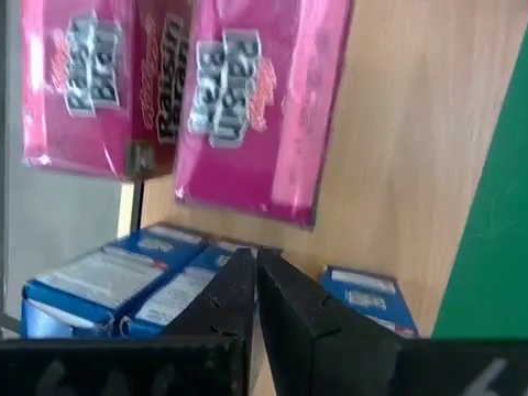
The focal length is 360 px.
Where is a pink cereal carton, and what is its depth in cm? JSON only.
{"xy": [266, 43], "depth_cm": 9.4}
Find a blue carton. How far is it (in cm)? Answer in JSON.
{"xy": [366, 290], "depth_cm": 18.0}
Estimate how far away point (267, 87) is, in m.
0.096
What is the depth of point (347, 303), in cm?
16.3
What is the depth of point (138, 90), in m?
0.113
